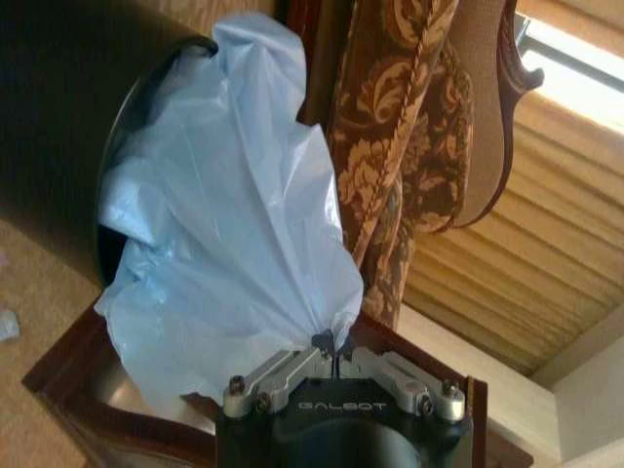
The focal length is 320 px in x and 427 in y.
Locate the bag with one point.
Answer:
(228, 244)

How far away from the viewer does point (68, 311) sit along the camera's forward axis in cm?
57.7

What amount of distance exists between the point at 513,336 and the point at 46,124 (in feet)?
11.775

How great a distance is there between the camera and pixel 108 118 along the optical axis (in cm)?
24.3

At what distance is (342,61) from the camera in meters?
0.757

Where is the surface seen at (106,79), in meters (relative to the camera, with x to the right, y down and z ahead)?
(-0.164, -0.093, 0.246)

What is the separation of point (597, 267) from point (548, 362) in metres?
0.929

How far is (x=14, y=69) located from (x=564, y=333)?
360.9cm

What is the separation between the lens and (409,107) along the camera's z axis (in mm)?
798

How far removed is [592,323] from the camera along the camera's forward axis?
2.640 meters

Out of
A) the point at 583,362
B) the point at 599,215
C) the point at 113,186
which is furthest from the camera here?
the point at 583,362

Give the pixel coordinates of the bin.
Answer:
(145, 94)

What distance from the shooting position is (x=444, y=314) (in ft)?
10.644

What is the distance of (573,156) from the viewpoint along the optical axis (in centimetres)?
208.6

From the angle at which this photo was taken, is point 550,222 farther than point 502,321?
No

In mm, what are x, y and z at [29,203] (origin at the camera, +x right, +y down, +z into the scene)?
(-252, -23, 276)

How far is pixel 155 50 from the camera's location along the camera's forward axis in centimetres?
25.8

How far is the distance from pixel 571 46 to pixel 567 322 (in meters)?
1.790
